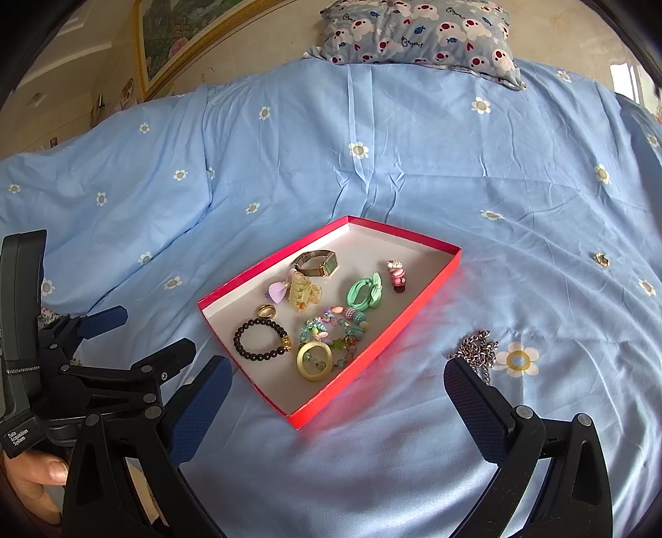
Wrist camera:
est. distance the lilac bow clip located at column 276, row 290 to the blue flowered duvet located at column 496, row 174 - 485 mm
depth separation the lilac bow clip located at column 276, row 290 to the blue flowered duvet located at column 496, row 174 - 115 mm
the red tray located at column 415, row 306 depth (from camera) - 243 mm
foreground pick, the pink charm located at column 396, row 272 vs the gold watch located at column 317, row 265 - The pink charm
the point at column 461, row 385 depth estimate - 85 mm
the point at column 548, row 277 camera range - 234 mm
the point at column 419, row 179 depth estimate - 495 mm
